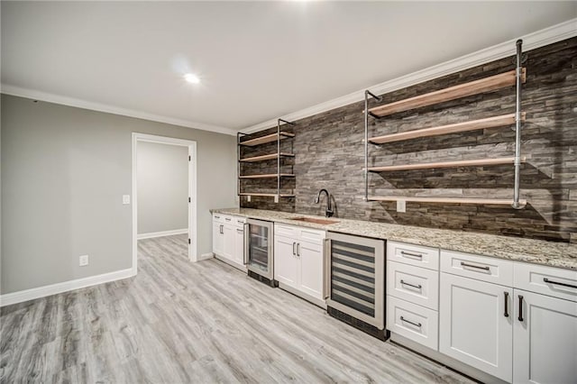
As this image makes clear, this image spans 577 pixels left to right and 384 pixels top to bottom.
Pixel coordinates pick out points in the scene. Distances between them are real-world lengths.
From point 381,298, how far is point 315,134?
2.29 meters

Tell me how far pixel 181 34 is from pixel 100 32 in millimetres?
604

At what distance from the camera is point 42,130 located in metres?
2.98

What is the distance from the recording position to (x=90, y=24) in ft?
5.65

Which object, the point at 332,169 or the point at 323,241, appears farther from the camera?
the point at 332,169

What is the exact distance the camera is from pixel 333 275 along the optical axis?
249cm

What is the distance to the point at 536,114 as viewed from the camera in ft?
6.09

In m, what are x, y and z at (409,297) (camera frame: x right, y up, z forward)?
(0.99, -0.85, 1.94)

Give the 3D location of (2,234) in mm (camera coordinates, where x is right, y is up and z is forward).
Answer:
(-3277, -490, 2736)

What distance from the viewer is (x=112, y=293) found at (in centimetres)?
307

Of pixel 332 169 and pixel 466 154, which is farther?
pixel 332 169

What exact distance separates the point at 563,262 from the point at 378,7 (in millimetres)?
1878

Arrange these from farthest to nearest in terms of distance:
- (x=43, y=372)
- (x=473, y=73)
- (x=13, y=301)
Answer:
(x=13, y=301)
(x=473, y=73)
(x=43, y=372)

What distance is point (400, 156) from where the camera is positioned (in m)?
2.60

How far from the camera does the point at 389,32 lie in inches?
71.4

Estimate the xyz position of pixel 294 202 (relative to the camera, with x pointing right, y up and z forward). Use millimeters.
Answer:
(94, -166, 3824)

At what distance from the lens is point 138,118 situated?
3705 millimetres

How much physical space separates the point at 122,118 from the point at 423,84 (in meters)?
4.01

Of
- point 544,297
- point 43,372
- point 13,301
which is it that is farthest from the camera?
point 13,301

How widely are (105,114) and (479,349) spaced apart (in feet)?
15.8

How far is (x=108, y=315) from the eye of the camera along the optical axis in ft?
8.38

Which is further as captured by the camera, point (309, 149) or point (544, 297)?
point (309, 149)

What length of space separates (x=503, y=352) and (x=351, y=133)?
240cm
